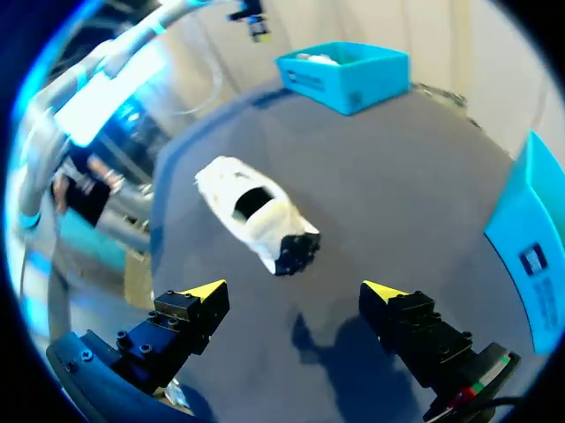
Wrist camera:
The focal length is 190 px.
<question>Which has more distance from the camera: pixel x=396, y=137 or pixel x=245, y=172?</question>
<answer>pixel x=396, y=137</answer>
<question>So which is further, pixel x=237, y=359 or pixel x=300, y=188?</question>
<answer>pixel x=300, y=188</answer>
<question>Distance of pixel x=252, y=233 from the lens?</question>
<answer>about 0.190 metres</answer>
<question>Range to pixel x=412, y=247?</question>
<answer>about 0.235 metres</answer>
